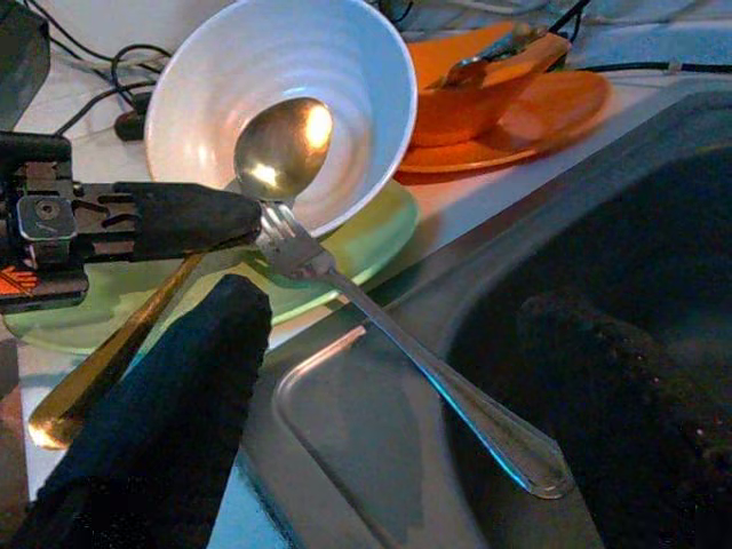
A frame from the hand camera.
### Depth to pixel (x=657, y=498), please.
I'd estimate 0.063 m.

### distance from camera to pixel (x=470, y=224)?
Looks like 0.265 m.

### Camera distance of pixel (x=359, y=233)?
0.248 m.

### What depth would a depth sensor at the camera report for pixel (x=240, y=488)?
0.155 m or so.

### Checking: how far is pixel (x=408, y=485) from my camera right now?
Estimated at 0.141 m.

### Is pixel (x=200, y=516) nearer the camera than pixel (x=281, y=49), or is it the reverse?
Pixel (x=200, y=516) is nearer.

